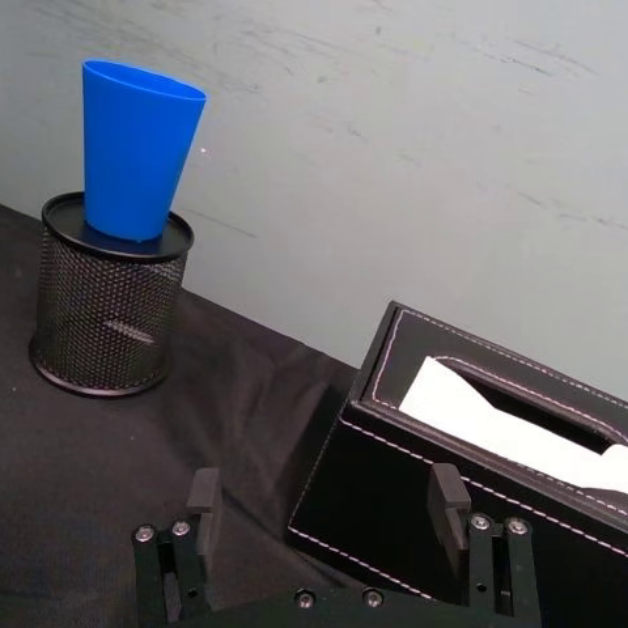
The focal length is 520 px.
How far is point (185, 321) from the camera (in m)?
0.40
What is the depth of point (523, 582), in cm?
11.8
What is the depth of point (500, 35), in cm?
55.3
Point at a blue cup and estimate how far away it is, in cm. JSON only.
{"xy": [140, 111], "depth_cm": 24.2}
